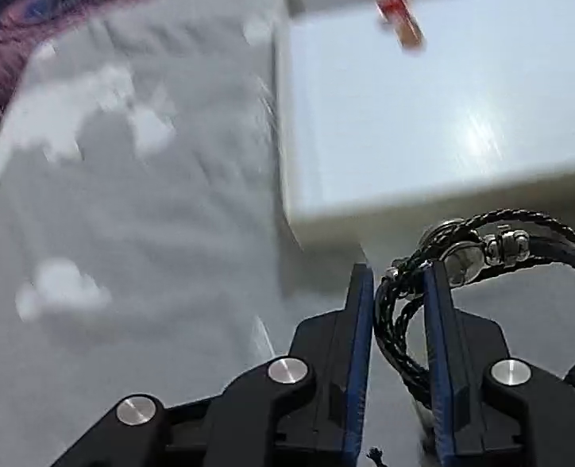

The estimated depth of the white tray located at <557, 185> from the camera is 22.7 centimetres.
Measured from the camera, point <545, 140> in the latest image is 26.6 centimetres away.
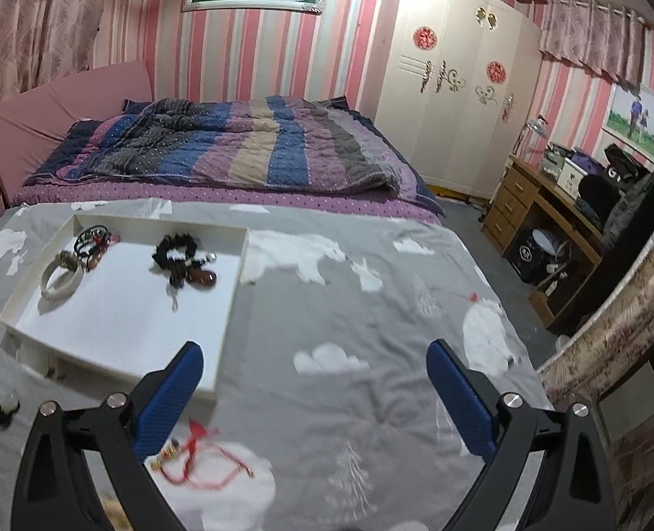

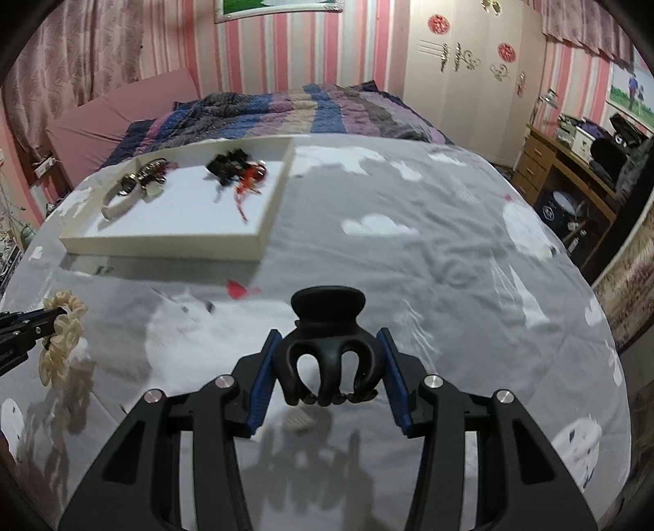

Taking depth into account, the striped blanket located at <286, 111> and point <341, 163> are 137.0 centimetres apart.
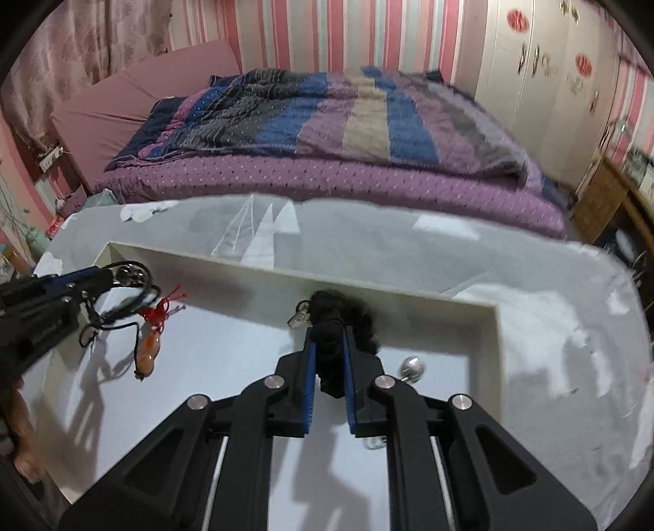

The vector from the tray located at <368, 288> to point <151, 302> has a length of 16.6 centimetres.
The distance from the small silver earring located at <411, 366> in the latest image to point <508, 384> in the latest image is 8.4 centimetres.
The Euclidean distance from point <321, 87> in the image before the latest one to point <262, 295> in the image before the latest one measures 260.5 centimetres.
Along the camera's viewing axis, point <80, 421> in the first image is 24.7 centimetres out.
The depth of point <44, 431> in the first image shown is 24.8 centimetres.
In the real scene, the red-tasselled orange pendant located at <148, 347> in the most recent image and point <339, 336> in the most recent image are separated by 14.9 centimetres, point to point.
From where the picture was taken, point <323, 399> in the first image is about 7.8 centimetres away.
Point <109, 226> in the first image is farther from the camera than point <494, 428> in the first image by 24.4 centimetres.
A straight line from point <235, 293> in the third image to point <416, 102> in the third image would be 245.5 centimetres long.
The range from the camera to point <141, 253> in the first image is 29.4 centimetres.
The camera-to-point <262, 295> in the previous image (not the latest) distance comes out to 20.3 centimetres.
